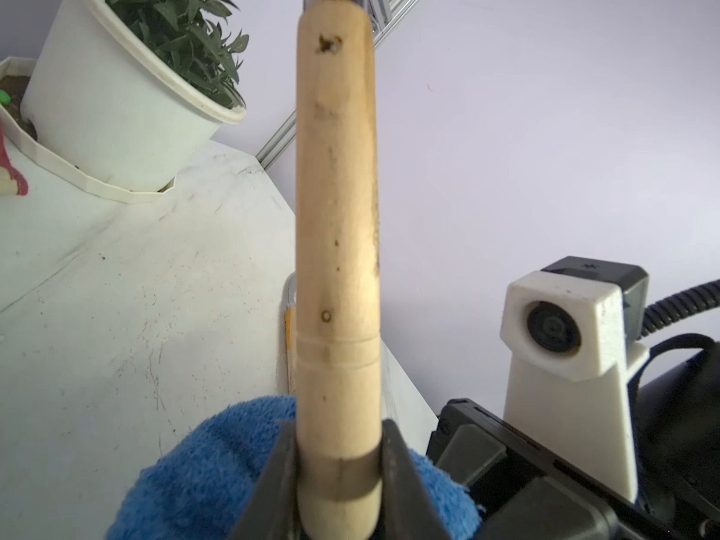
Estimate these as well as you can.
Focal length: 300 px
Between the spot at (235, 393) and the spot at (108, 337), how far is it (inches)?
~4.5 inches
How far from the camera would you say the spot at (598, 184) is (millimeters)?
Maybe 599 millimeters.
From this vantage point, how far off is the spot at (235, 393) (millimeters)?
About 286 millimeters from the camera.
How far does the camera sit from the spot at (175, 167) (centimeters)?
The depth is 32.5 centimeters.
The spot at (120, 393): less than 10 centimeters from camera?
no
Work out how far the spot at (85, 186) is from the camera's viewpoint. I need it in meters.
0.270 meters, roughly.
